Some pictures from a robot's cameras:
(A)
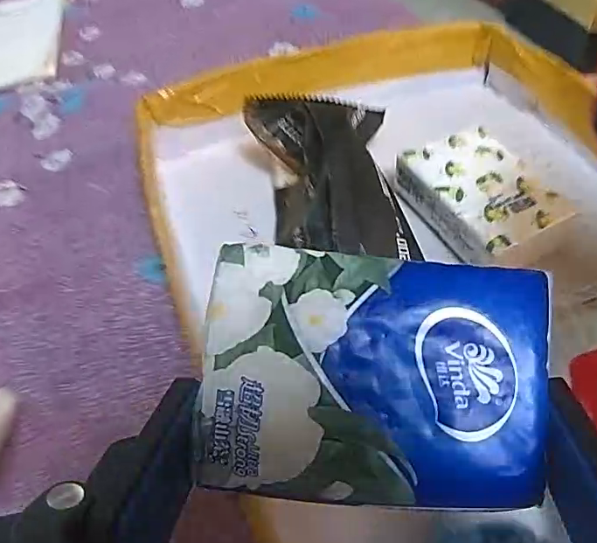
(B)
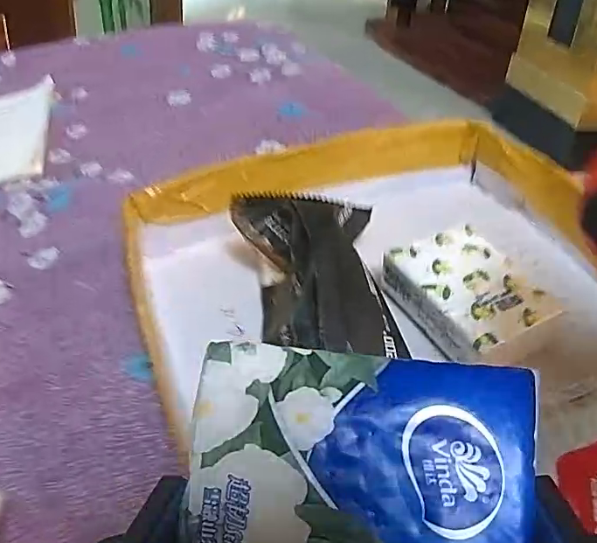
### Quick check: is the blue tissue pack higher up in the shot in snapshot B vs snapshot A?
no

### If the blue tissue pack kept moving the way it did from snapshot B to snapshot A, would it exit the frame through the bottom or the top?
the top

